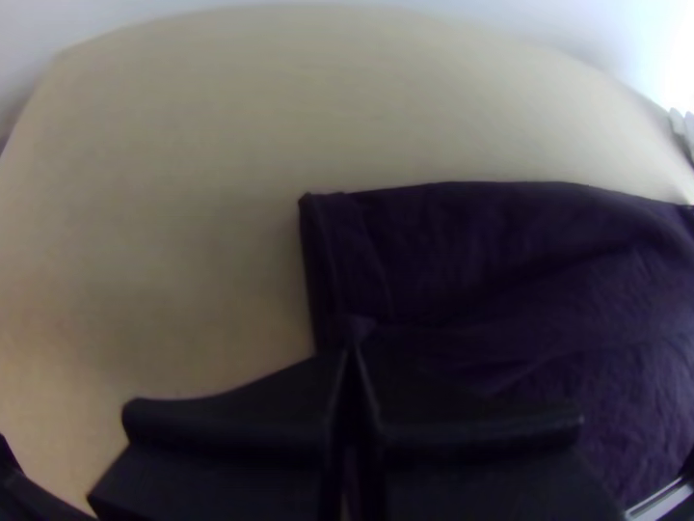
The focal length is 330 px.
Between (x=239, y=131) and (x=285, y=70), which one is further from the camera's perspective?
(x=285, y=70)

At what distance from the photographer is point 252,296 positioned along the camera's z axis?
146 millimetres

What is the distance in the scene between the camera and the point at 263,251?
6.15 inches

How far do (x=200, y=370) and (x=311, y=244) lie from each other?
0.078 meters

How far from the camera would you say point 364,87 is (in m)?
0.218

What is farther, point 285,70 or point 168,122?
point 285,70

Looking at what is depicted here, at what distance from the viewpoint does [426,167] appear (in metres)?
0.194

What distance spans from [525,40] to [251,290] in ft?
1.552

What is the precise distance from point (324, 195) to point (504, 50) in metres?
0.312

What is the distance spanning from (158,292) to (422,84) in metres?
0.233

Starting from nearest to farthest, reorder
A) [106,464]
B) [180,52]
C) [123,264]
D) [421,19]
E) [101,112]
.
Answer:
[106,464]
[123,264]
[101,112]
[180,52]
[421,19]

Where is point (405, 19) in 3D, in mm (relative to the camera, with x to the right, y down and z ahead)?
(62, -259, 285)

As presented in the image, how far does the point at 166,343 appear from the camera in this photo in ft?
0.429

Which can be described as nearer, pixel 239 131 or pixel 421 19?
pixel 239 131

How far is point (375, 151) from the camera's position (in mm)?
192

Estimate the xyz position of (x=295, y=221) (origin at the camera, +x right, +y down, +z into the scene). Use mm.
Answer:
(-26, -20, 165)

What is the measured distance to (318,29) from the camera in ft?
0.820

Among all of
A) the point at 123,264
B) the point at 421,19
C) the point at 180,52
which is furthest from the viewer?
the point at 421,19

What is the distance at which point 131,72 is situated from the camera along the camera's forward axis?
20.2cm

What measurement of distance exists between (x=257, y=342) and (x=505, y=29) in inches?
23.85

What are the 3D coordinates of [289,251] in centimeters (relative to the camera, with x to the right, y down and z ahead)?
(-2.8, -0.4, 15.8)

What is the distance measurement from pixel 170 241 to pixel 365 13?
0.298 meters

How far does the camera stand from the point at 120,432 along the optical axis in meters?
0.110
